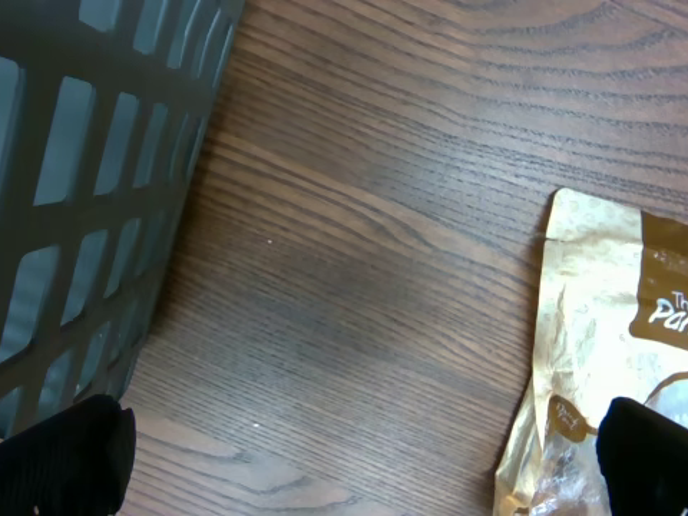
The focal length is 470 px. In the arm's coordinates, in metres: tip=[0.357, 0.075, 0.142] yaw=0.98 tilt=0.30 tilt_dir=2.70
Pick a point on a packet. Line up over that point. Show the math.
Packet: pixel (671, 316)
Going straight down, the gripper lands at: (361, 276)
Gap right in the picture ≈ 0.153 m
Gap up in the picture ≈ -0.015 m
Picture right, in the arm's axes = (cos(yaw), sin(yaw)) = (cos(0.98), sin(0.98)) = (0.557, 0.830)
Picture up, in the arm's axes = (-sin(yaw), cos(yaw)) = (-0.830, 0.557)
Move = gap right × picture right + gap up × picture up = 0.153 × (0.557, 0.830) + (-0.015) × (-0.830, 0.557) = (0.098, 0.119) m
Target = tip + move = (0.357, 0.075) + (0.098, 0.119) = (0.455, 0.194) m
Length of the move = √(0.098² + 0.119²) = 0.154 m
Lined up before the move (within 0.02 m)? 0.154 ≥ 0.02, so no
